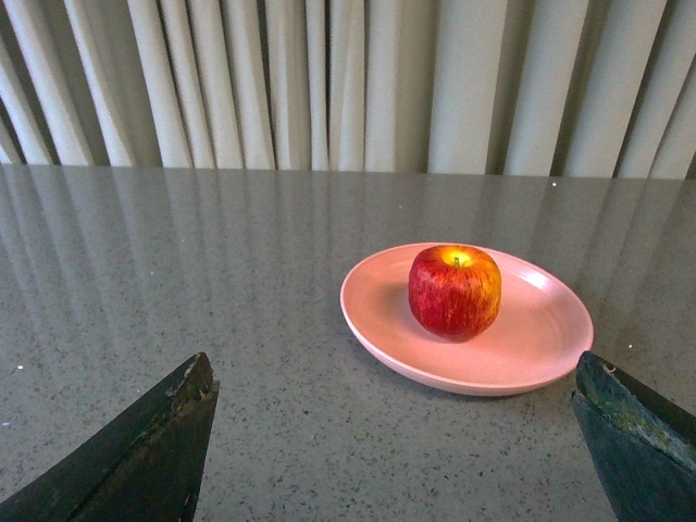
Splitting the image down the middle and listing items per half, on which half's list, left or right, does the apple at [455, 282] not appear?
Left
If I flick the plate at [533, 345] sideways toward whichever left-or-right border of the image is closest, does it go left or right?
Right
Relative to the gripper in the camera image, which side does the apple at [455, 282] leave unoccupied, left or right?
Left
After a pan to centre the plate at [533, 345] that goes twice as far as needed, on which side of centre does the plate at [533, 345] end up, right or left?
Left
